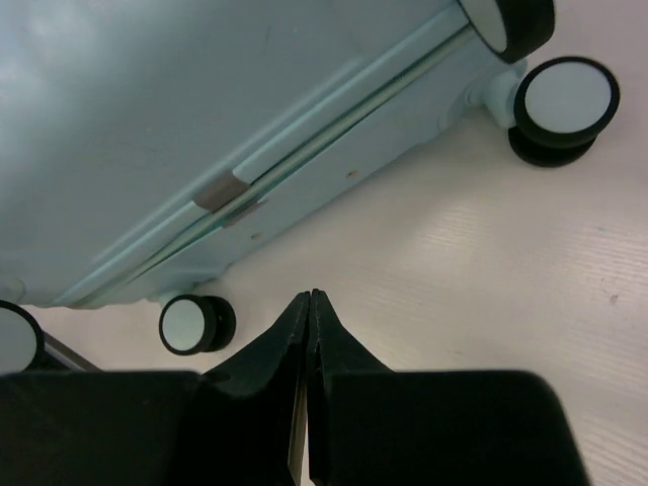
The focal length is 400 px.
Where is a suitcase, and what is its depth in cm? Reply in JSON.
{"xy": [174, 131], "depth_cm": 18.7}
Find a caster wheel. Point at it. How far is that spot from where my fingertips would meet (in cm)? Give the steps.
Where the fingertips would meet: pixel (311, 297), depth: about 14.9 cm
Caster wheel: pixel (196, 324), depth: about 35.1 cm
Ahead = object depth - fingertip depth = 35.1 - 14.9 = 20.2 cm
Right of the fingertips: about -10.8 cm
Down from the fingertips: about 5.0 cm
Total distance = sqrt(ahead^2 + right^2 + down^2) = sqrt(20.2^2 + (-10.8)^2 + 5.0^2) = 23.4 cm
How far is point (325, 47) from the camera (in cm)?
17.5
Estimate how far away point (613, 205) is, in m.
0.25
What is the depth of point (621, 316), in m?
0.25
